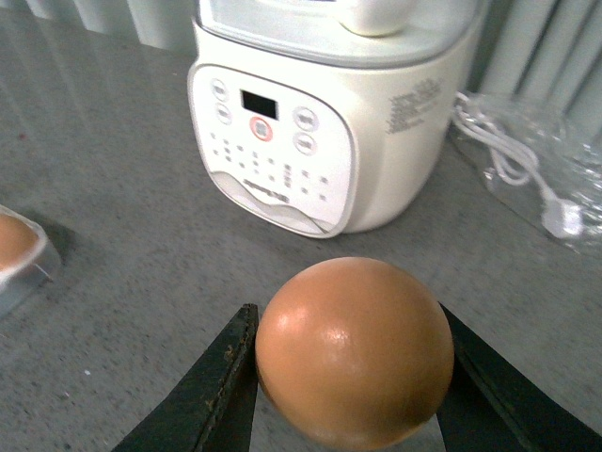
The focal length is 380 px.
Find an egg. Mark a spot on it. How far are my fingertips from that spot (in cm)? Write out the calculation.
Where the fingertips would meet: pixel (331, 315), depth ≈ 10.0 cm
Egg: pixel (353, 349), depth ≈ 7.0 cm
Ahead = object depth - fingertip depth = 7.0 - 10.0 = -3.0 cm
Right of the fingertips ≈ 0.2 cm
Down from the fingertips ≈ 0.0 cm
Straight-line distance = √(ahead² + right² + down²) = √((-3.0)² + 0.2² + 0.0²) = 3.0 cm
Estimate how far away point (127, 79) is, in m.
0.570
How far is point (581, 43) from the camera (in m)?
0.366
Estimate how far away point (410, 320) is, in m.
0.073
